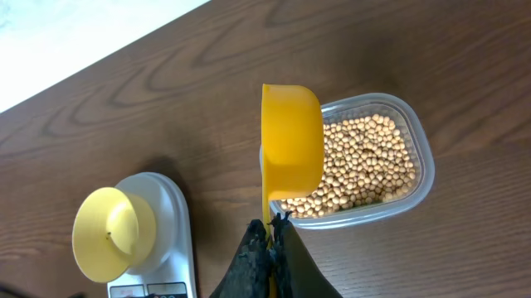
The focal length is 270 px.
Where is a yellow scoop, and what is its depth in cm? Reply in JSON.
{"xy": [113, 233], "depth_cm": 39.3}
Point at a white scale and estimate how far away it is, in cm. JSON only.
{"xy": [163, 277], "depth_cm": 37.3}
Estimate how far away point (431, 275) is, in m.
0.28
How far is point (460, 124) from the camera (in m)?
0.29
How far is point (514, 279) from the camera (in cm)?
25.4
